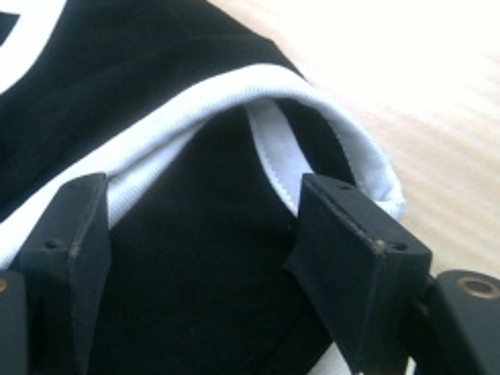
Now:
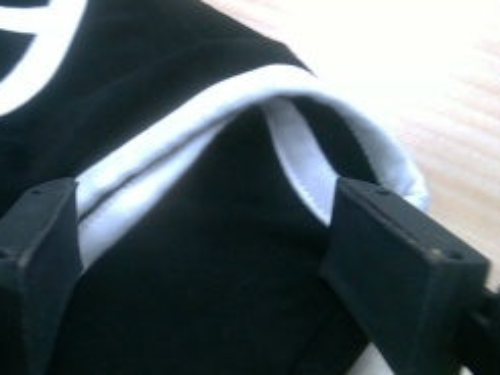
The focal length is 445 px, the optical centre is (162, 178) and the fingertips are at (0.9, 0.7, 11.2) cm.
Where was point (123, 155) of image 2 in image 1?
[189, 97]
